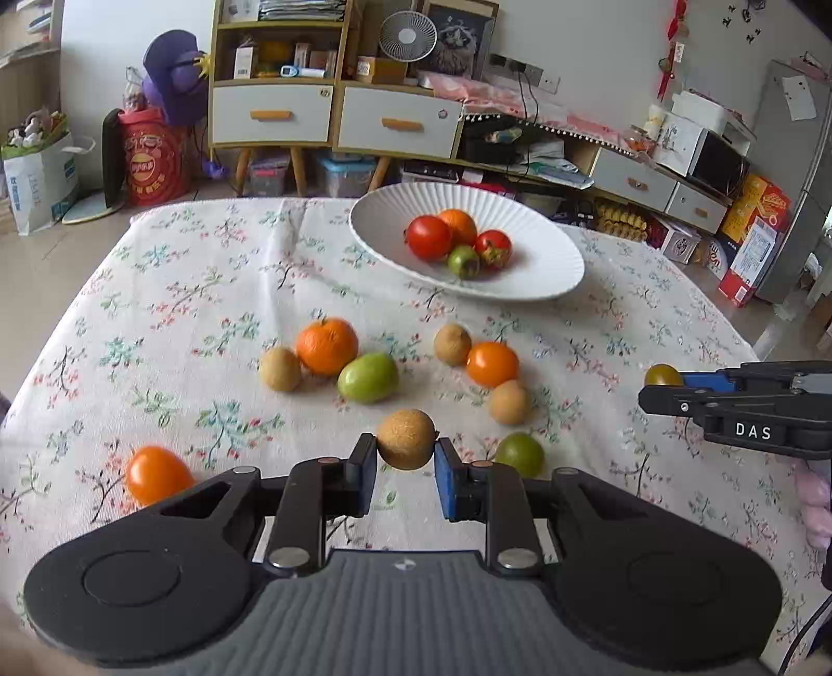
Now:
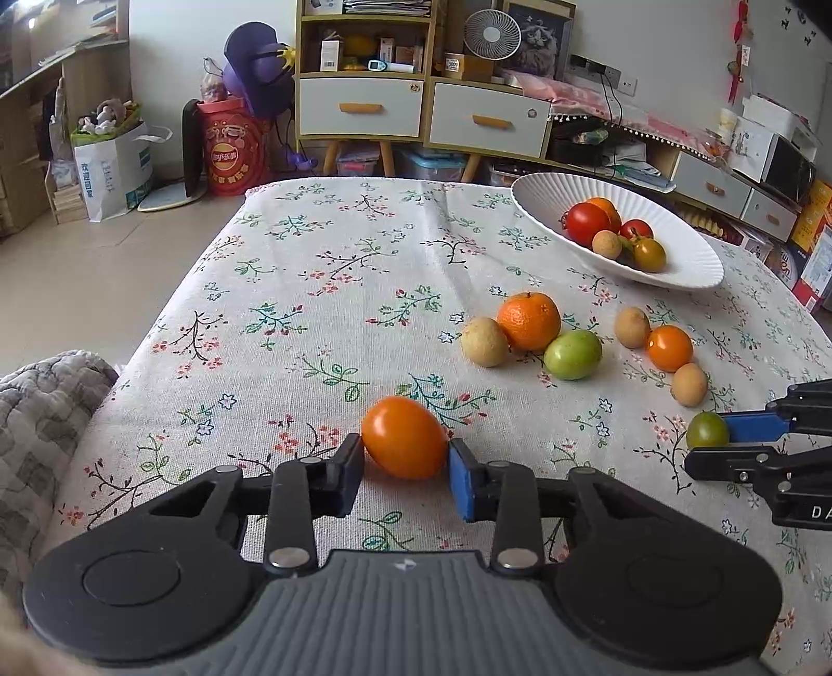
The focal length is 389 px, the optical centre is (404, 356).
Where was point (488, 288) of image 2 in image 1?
[310, 312]
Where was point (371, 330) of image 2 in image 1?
[192, 360]
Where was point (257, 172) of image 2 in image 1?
[173, 181]
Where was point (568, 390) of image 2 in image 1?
[360, 413]
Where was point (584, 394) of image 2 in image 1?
[377, 417]
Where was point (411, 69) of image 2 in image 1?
[322, 74]
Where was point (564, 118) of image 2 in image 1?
[477, 118]
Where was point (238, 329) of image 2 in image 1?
[94, 363]
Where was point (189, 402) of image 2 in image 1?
[52, 428]
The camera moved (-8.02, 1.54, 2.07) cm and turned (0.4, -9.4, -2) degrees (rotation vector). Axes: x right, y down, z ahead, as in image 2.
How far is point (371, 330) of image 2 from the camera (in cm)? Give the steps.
Match in image 1: (192, 360)
Lens distortion: too large to triangulate
Depth ≈ 22.5 cm
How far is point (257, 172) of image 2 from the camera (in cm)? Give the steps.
Match in image 1: (173, 181)
Lens distortion: too large to triangulate
Depth ≈ 114.0 cm
